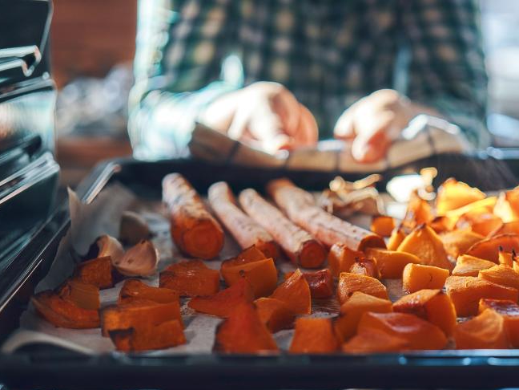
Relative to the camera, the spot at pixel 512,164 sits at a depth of 100.3cm.
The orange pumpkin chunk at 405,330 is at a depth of 63.0cm.
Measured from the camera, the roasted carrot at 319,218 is 84.7cm away.
